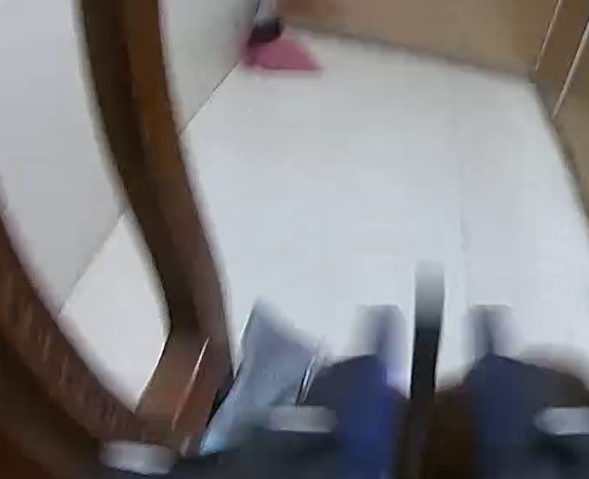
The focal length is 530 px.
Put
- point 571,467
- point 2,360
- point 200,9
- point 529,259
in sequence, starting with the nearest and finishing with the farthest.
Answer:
point 571,467 < point 2,360 < point 529,259 < point 200,9

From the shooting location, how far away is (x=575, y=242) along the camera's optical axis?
1203 millimetres

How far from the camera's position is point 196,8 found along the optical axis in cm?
123.0

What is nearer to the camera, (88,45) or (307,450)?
(307,450)

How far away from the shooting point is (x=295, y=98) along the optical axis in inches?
64.26

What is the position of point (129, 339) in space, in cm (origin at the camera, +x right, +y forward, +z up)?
(-31.3, 93.3, -18.5)

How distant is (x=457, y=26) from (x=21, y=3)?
5.639ft

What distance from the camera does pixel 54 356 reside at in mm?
175

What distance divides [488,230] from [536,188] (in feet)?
0.94

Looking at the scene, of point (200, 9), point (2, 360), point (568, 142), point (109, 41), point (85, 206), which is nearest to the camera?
point (2, 360)

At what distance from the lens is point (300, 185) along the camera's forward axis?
1.30 m

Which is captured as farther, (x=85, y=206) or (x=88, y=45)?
(x=85, y=206)

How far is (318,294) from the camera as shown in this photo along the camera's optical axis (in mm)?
1050

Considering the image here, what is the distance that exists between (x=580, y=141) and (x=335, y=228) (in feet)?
2.68

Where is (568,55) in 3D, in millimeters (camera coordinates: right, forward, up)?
(920, 1532, 632)

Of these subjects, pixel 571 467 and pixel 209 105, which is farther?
pixel 209 105

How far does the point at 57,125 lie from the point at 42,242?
196 mm

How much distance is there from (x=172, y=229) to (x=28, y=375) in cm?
12.0

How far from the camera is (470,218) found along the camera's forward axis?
1260 mm

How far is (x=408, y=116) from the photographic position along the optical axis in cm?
161.3

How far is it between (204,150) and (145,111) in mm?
1173

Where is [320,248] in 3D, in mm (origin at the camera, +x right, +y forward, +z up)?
(56, 1145, -20)

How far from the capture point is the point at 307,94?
65.55 inches
